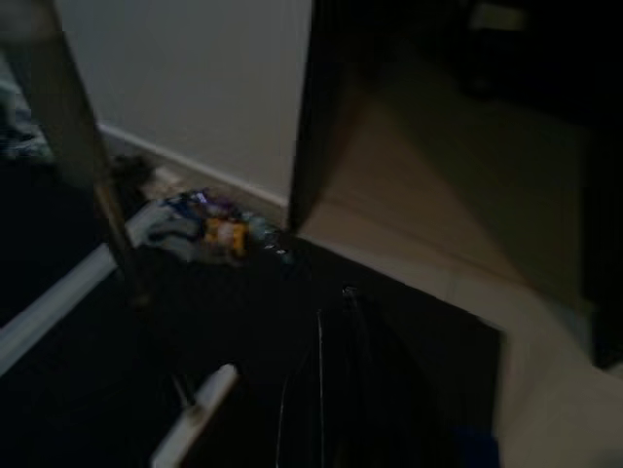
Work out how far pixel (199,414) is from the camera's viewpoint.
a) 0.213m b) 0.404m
b
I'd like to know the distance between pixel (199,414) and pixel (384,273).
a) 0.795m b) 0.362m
b
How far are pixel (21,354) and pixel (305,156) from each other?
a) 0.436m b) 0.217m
a
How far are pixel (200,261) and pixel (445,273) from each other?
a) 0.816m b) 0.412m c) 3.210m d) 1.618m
b
